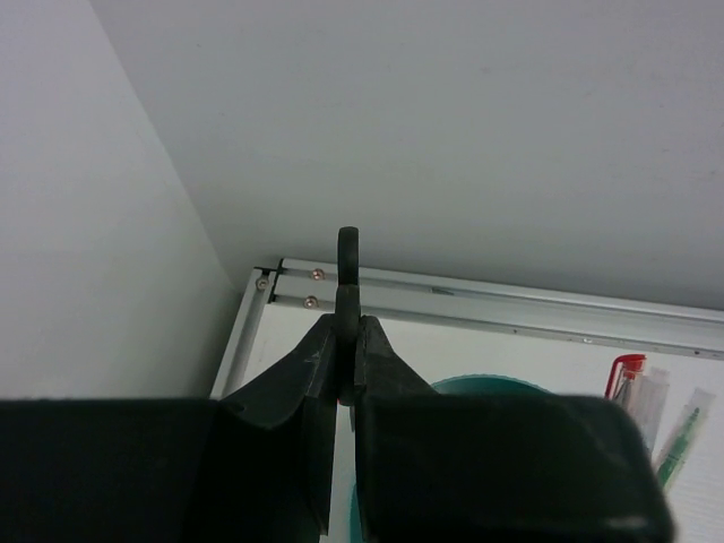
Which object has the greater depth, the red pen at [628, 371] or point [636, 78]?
point [636, 78]

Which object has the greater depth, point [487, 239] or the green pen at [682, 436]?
point [487, 239]

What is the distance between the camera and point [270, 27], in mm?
259 millimetres

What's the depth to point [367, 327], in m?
0.130 metres

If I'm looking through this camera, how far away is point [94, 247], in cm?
29.3 centimetres

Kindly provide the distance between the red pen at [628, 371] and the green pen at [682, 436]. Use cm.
3.4 centimetres

